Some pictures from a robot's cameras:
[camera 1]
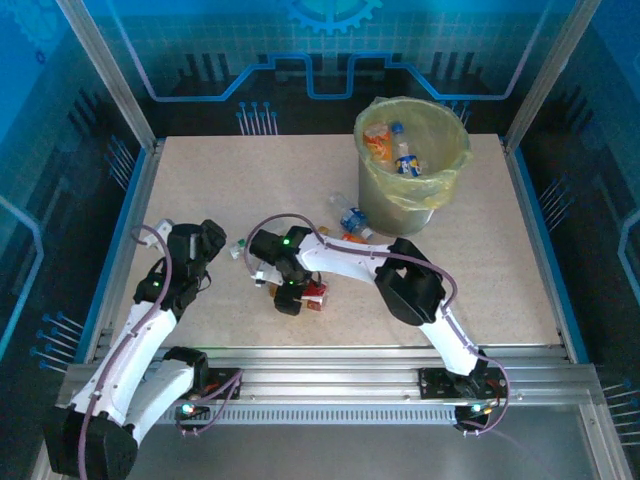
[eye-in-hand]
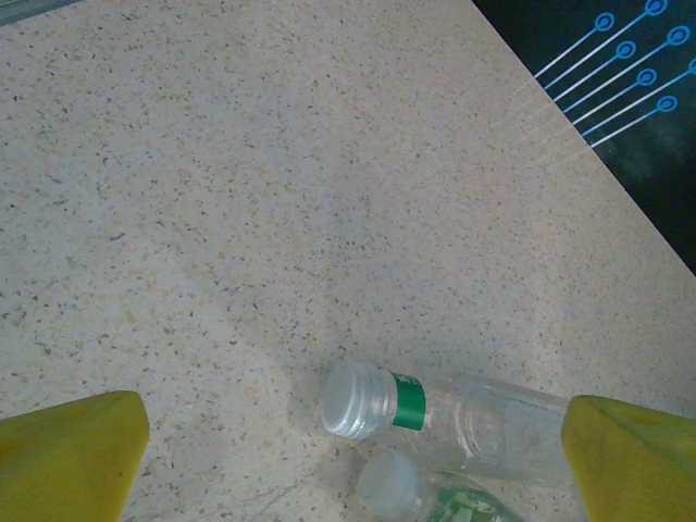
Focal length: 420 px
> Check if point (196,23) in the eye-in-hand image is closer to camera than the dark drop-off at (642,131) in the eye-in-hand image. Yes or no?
yes
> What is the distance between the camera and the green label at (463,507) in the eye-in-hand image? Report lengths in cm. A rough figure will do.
about 23 centimeters
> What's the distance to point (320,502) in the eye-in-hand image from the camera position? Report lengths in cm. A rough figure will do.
about 24 centimeters
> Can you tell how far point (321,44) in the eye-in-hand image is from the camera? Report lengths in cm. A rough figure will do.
about 35 centimeters
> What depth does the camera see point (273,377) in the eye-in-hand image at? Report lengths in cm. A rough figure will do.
about 25 centimeters
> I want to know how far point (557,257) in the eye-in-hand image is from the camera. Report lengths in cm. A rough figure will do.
about 41 centimeters
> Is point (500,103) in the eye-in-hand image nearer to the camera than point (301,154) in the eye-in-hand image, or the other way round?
point (301,154) in the eye-in-hand image
